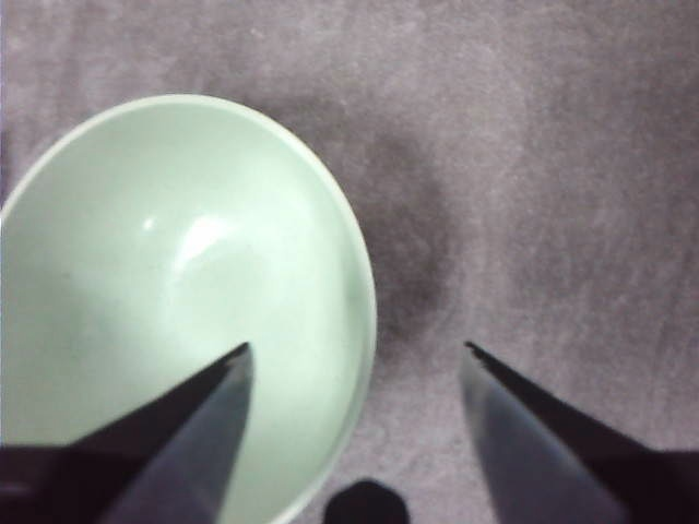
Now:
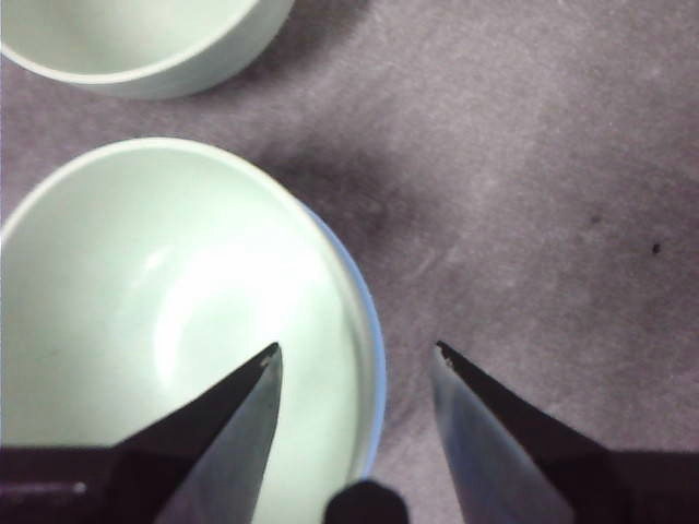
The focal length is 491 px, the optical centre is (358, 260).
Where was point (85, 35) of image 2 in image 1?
out of view
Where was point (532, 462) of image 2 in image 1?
on the gripper
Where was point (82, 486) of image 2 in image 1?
on the gripper
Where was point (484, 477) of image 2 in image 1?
on the gripper
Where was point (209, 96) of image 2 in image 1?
out of view
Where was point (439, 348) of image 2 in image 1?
on the gripper
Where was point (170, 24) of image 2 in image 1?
out of view
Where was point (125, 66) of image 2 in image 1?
out of view
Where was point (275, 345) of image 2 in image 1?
on the gripper
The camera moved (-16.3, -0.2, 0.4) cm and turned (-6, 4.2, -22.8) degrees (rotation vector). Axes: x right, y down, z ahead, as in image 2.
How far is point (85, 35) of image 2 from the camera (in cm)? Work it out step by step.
Match in image 1: out of view, so can't triangulate
Depth ≈ 20.9 cm
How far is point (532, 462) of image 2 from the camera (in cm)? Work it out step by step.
Match in image 1: it moves with the camera, so can't triangulate
Depth ≈ 7.7 cm
